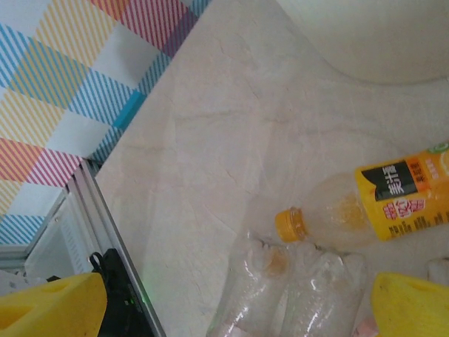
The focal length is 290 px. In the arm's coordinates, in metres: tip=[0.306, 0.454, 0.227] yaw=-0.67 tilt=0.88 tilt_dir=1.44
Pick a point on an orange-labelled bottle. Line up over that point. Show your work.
Orange-labelled bottle: pixel (392, 193)
Spot straight below the gripper: (354, 268)
Offset right in the image ≈ 0.038 m
Offset up in the image ≈ 0.052 m
Image right, in the arm's axes = (cos(yaw), sin(yaw)) = (cos(-0.67), sin(-0.67)) = (0.784, -0.621)
Image up, in the arm's axes = (-sin(yaw), cos(yaw)) = (0.621, 0.784)
Move = offset right × image right + offset up × image up = 0.038 × (0.784, -0.621) + 0.052 × (0.621, 0.784) = (0.062, 0.017) m
Goal = tip + move = (0.306, 0.454) + (0.062, 0.017) = (0.368, 0.471) m
Length of the move = √(0.062² + 0.017²) = 0.064 m
Lined up to begin with (within 0.02 m)? 0.064 ≥ 0.02, so no
